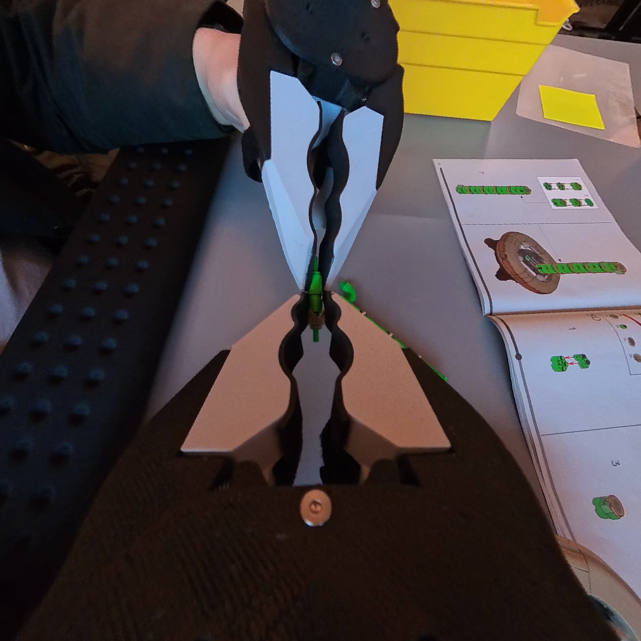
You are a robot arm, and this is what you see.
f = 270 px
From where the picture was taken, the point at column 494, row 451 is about 6.3 cm away.
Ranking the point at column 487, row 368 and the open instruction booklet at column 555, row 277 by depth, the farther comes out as the open instruction booklet at column 555, row 277.
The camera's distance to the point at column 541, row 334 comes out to 21.1 cm.
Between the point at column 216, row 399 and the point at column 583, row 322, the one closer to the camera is the point at column 216, row 399.
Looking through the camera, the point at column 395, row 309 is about 22.9 cm away.
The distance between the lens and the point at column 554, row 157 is 31.9 cm.
